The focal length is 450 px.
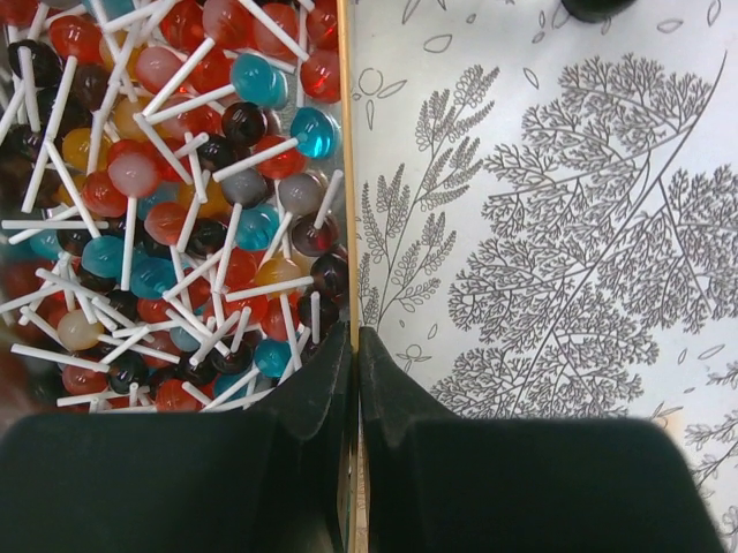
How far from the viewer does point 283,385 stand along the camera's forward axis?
0.306ft

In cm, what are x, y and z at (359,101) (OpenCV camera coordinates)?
(0.0, -6.0, 15.0)

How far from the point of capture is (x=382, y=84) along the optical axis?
0.15 metres

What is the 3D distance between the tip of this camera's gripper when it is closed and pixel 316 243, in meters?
0.03

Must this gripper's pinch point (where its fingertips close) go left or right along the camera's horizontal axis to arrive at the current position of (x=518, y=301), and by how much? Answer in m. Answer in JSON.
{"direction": "right", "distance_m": 0.059}

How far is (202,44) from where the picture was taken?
133 millimetres

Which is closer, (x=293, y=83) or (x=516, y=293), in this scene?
(x=293, y=83)

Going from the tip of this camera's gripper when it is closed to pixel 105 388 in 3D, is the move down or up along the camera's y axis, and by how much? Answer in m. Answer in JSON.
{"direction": "down", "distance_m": 0.022}

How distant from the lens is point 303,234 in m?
0.15

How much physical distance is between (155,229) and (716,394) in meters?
0.21

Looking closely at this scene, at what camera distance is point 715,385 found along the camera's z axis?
165 millimetres

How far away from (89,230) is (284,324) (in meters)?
0.07

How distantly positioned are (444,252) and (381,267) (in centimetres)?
2.3

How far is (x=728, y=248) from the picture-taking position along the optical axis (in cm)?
15.1

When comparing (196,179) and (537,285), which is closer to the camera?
(196,179)

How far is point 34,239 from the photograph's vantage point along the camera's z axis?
15.4 centimetres

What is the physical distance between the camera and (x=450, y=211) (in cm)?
15.7

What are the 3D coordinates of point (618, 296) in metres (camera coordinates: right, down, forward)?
(0.092, 0.006, 0.159)

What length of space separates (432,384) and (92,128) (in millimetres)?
148

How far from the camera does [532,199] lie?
153mm

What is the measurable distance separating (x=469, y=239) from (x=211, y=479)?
5.45 inches

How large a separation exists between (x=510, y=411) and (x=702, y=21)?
14.3 centimetres

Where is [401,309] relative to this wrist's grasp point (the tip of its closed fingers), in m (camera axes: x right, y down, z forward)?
(0.017, -0.007, 0.020)

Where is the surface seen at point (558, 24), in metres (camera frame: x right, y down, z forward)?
(0.061, -0.079, 0.138)
